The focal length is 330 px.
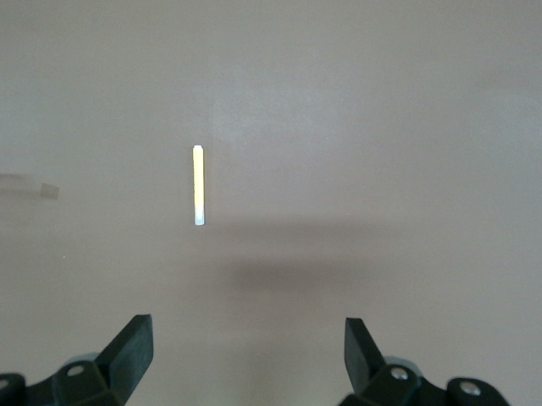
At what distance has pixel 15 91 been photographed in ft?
1.749

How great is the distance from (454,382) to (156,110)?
0.546 metres

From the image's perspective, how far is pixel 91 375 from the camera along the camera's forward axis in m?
0.105

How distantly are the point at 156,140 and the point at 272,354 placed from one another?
1.407 feet

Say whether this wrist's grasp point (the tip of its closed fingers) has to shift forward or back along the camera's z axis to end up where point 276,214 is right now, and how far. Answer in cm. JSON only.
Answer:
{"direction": "forward", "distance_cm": 39.7}

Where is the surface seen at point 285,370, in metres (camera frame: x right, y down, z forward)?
(0.023, 0.306, 0.598)

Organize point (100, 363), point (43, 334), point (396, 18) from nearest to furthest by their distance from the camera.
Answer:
point (100, 363)
point (396, 18)
point (43, 334)

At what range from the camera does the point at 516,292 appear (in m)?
0.579

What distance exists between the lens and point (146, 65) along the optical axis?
0.528m

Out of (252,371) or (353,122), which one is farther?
(252,371)

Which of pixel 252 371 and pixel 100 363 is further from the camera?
pixel 252 371

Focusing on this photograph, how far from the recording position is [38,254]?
56.8cm

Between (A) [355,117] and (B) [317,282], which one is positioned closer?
(A) [355,117]

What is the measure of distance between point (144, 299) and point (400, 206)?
475 millimetres

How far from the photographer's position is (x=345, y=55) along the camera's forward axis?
1.728 ft

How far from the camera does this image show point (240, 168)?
0.551 meters

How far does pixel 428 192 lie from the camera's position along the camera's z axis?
0.556 meters

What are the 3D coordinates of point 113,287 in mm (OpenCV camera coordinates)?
(-282, 147, 576)

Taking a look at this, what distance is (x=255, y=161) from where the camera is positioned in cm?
54.9

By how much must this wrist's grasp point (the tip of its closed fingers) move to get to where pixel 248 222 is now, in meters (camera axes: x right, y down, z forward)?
(-0.031, -0.029, 0.399)

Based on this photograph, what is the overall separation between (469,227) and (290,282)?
0.324 m

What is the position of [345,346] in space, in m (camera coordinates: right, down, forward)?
(0.032, 0.063, 0.145)

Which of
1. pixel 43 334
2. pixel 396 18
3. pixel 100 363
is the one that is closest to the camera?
pixel 100 363

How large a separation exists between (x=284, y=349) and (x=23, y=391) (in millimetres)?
542

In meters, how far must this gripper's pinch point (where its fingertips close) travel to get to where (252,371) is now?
0.500

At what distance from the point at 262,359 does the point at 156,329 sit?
0.653 ft

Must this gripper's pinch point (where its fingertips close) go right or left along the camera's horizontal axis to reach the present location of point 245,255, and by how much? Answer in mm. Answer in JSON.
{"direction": "left", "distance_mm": 38}
